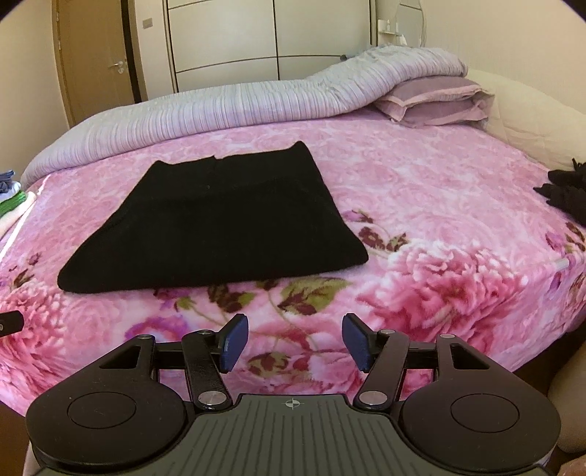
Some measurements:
- Order the point at <411, 167> and the striped grey quilt near <219, 110> by distance to the camera: which is closest?
= point at <411, 167>
- Need depth of the point at <516, 170> from the camera. Use centimeters. No need to be exact.
= 57
- distance from the striped grey quilt near <219, 110> to the point at <516, 170>? Use centimeters. No need to be exact.
= 97
- how about the point at <482, 217>, is it farther than 70cm from the camera
Write 1 for yes and 0 for no.
= 0
- how far away is the point at <451, 224> from the camera in this shot
Use centimeters. No need to be exact.
= 37
